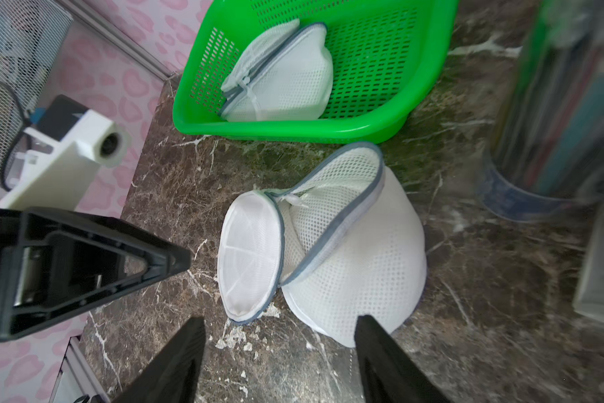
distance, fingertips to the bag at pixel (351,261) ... 107 mm
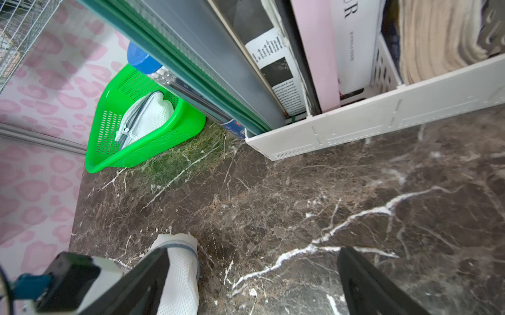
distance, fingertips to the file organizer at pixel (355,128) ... 193 mm
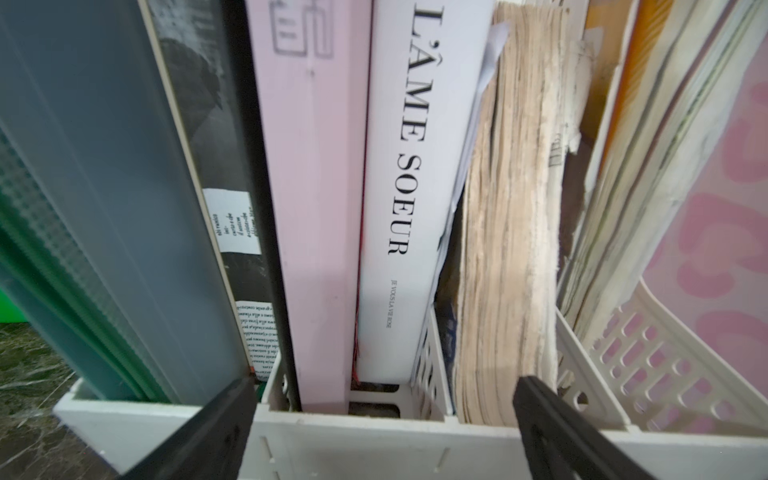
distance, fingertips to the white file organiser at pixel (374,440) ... 37 mm
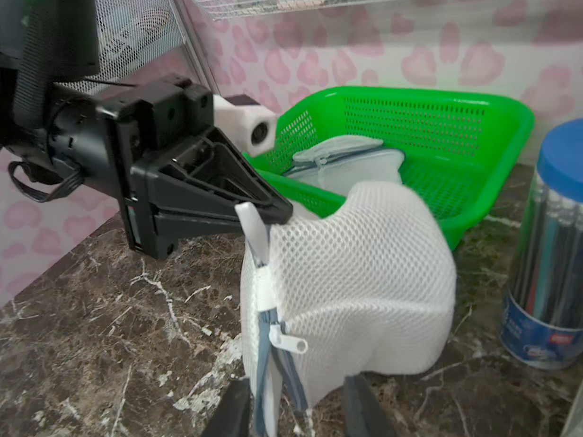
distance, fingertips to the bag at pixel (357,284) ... 98 mm
